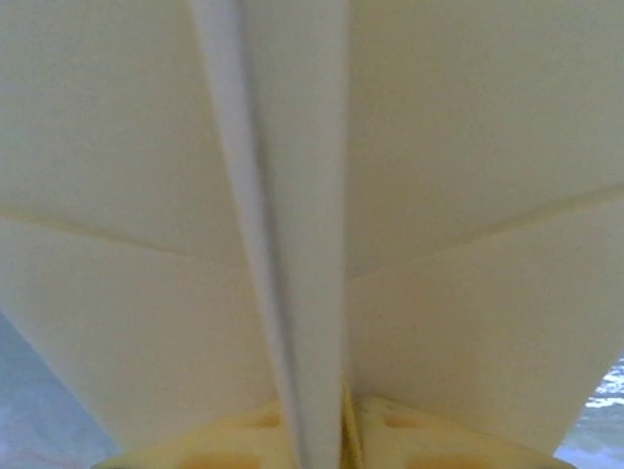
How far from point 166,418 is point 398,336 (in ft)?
0.149

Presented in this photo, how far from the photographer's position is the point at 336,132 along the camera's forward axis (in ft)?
0.258

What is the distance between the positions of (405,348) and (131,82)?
0.061m

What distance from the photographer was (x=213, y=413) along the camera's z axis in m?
0.096

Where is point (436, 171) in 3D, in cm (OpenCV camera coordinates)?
(1.9, -1.0, 7.9)

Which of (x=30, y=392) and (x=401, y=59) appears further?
(x=30, y=392)

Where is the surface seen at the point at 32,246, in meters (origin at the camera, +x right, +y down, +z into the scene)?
(-0.047, 0.002, 0.090)

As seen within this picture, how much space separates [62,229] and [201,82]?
0.034m

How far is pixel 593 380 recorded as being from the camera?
86mm

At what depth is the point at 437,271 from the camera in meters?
0.083

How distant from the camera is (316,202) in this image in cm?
8.2

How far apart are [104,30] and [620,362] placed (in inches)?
3.82

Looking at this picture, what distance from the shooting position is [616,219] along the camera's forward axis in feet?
0.255

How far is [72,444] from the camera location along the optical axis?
101 mm

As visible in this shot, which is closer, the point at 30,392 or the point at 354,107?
the point at 354,107

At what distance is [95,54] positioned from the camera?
0.079m

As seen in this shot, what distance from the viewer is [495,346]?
0.086 m

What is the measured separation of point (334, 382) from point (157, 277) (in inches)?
1.38

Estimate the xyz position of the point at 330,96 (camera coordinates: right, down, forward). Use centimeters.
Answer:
(0.3, -2.0, 7.7)

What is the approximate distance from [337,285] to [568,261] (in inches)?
1.43
